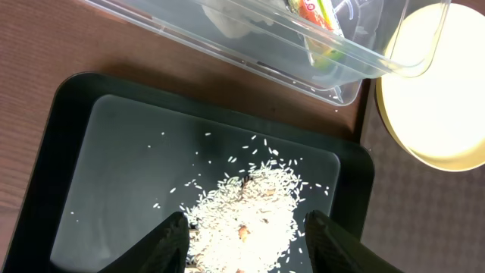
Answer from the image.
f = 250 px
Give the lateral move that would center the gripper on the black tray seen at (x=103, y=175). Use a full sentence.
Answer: Centering the tool tip on the black tray seen at (x=103, y=175) calls for a sideways translation of 12.4 centimetres to the left.
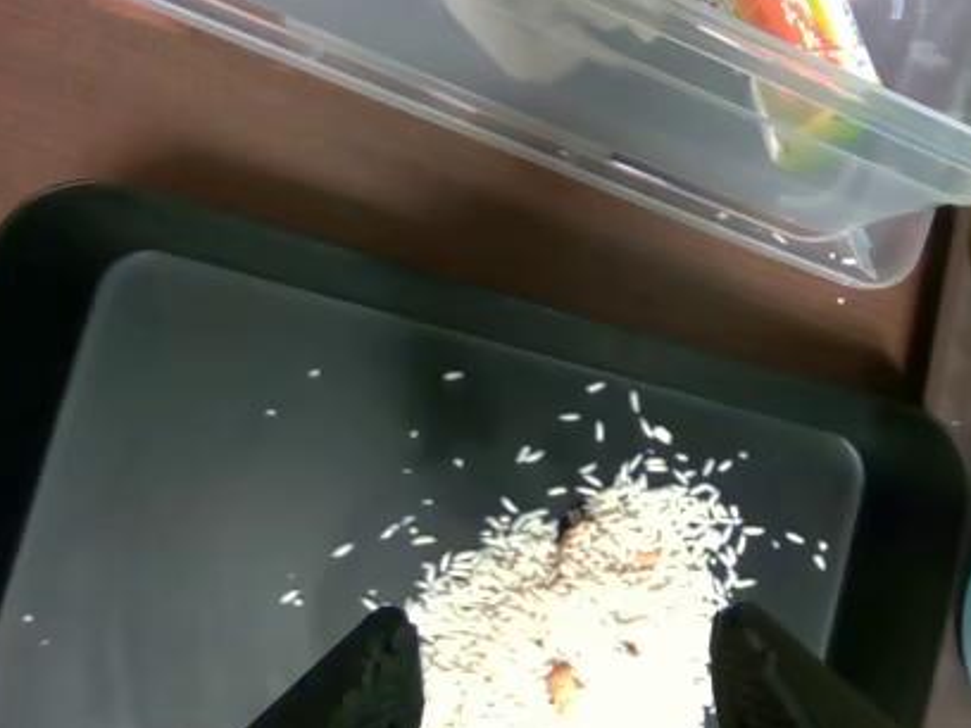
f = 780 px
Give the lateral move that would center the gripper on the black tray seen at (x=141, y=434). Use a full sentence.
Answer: Centering the tool tip on the black tray seen at (x=141, y=434) calls for a sideways translation of 11.8 centimetres to the left.
